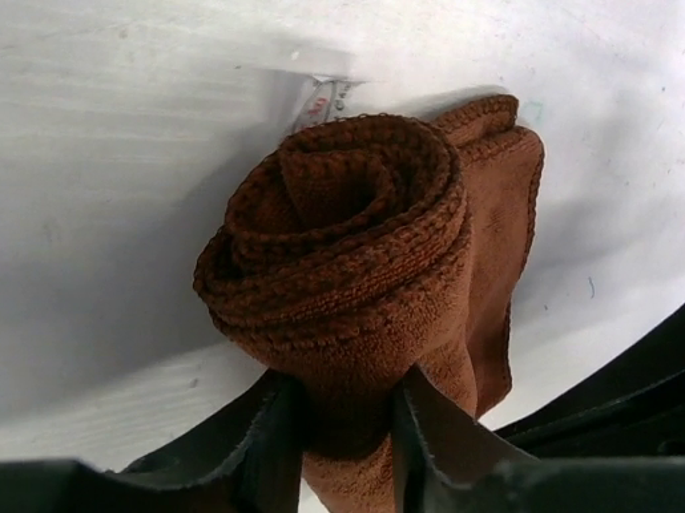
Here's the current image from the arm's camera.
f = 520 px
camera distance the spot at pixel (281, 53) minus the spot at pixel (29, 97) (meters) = 0.022
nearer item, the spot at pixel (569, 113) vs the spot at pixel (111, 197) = spot at pixel (111, 197)
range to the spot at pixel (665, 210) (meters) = 0.305
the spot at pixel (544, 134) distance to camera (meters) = 0.196
